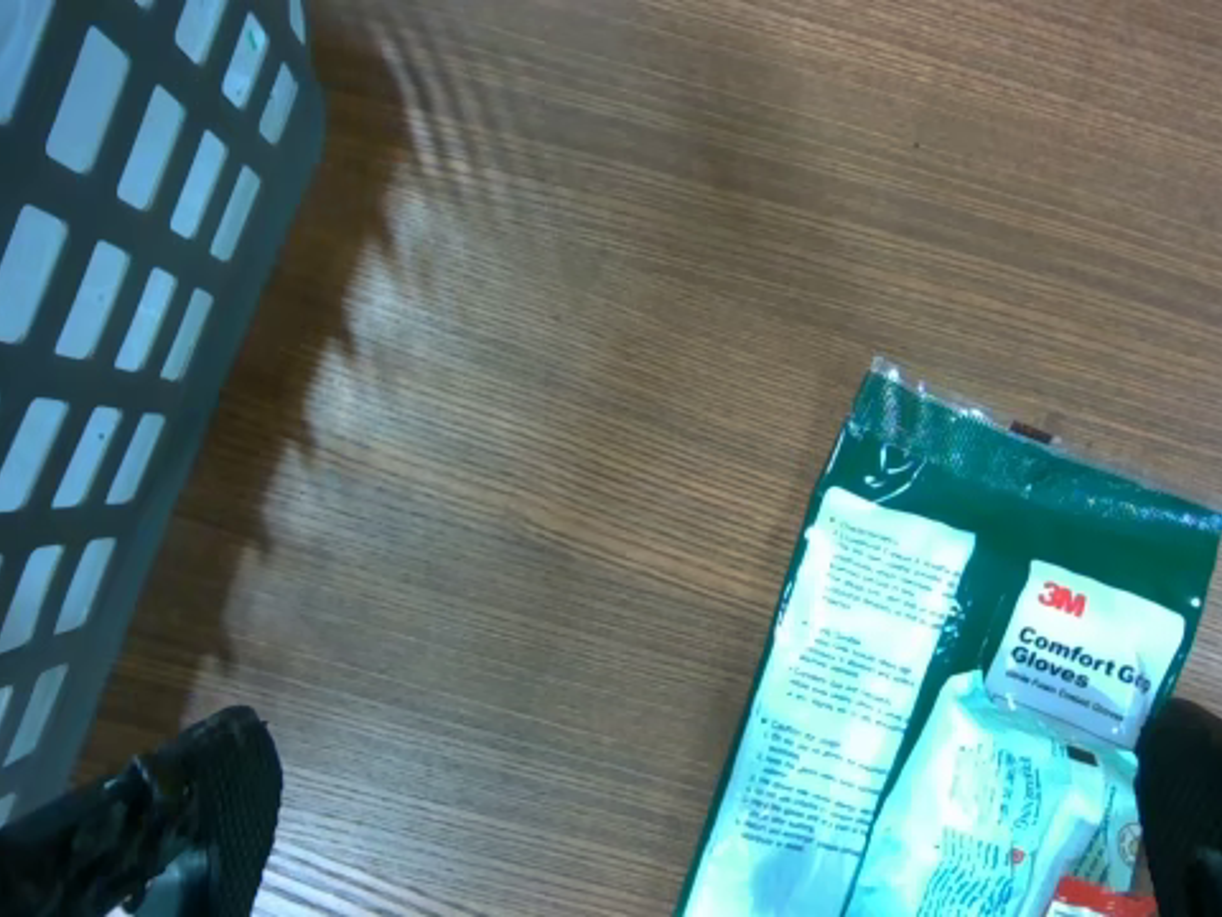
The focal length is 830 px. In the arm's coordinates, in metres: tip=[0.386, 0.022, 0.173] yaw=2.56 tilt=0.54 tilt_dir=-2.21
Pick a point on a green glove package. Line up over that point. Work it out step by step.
Green glove package: at (999, 569)
Where the gripper would land: (686, 606)
Gap right in the image ≈ 0.103 m
Gap up in the image ≈ 0.014 m
Image right, in the arm's axes = (cos(yaw), sin(yaw)) = (cos(2.56), sin(2.56)) = (-0.836, 0.549)
Image up, in the arm's axes = (-sin(yaw), cos(yaw)) = (-0.549, -0.836)
Move = gap right × image right + gap up × image up = 0.103 × (-0.836, 0.549) + 0.014 × (-0.549, -0.836) = (-0.094, 0.045) m
Goal = tip + move = (0.386, 0.022) + (-0.094, 0.045) = (0.292, 0.067) m
Distance to move = √((-0.094)² + 0.045²) = 0.104 m
Lined up before moving (within 0.02 m)? 0.104 ≥ 0.02, so no
